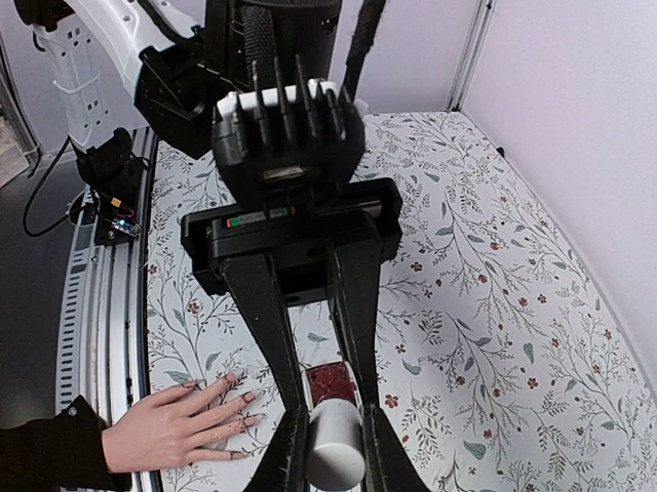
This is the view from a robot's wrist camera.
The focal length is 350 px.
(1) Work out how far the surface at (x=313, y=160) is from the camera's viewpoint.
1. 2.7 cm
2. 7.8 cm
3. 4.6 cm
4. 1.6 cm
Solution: 2.
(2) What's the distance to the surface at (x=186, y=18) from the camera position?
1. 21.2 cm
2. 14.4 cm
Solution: 1.
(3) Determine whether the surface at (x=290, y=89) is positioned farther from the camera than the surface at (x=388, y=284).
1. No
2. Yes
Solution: 1.
